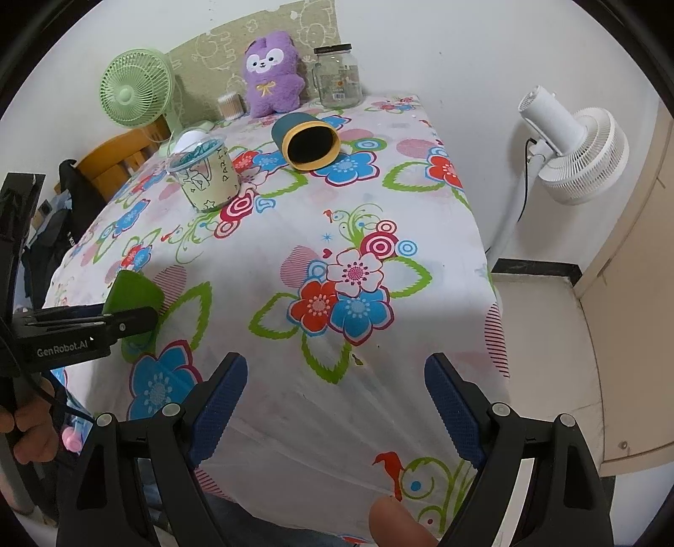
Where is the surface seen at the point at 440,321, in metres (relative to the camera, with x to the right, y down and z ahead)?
(0.066, 0.022, 0.153)

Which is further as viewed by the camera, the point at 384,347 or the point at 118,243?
the point at 118,243

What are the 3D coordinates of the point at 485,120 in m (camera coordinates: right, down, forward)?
(0.394, -0.437, 0.489)

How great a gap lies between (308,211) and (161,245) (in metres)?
0.18

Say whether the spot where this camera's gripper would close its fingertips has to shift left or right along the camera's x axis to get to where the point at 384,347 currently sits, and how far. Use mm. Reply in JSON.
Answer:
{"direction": "right", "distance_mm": 28}

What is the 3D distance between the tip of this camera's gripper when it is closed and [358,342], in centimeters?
2.9

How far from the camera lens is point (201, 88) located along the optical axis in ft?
1.59

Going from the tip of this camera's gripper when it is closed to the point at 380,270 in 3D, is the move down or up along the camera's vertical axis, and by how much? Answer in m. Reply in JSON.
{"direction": "up", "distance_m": 0.049}

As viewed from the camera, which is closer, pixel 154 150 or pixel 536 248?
pixel 154 150

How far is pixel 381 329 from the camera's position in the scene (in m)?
0.16

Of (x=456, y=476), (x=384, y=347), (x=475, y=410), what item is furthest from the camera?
(x=384, y=347)

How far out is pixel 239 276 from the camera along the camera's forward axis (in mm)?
201

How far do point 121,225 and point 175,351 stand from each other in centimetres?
32.6

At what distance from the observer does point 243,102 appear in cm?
53.4

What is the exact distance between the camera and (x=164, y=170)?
41.9 centimetres

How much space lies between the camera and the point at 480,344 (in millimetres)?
139

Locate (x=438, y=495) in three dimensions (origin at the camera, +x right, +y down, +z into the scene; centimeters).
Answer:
(5.4, 10.9, 9.5)

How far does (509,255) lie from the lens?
87.5 cm

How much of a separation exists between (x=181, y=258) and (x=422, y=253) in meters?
0.23

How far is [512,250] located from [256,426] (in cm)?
106.3

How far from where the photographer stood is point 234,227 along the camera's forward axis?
0.24 m

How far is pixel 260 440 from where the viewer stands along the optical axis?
0.13 metres

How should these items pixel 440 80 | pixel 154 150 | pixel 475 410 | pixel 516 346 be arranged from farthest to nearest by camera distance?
pixel 516 346 → pixel 154 150 → pixel 440 80 → pixel 475 410

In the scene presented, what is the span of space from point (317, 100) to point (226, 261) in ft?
1.67

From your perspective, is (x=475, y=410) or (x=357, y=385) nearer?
(x=475, y=410)

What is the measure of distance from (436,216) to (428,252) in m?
0.04

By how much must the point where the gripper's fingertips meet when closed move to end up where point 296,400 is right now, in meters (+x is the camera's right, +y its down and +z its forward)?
(-0.023, 0.029, 0.010)
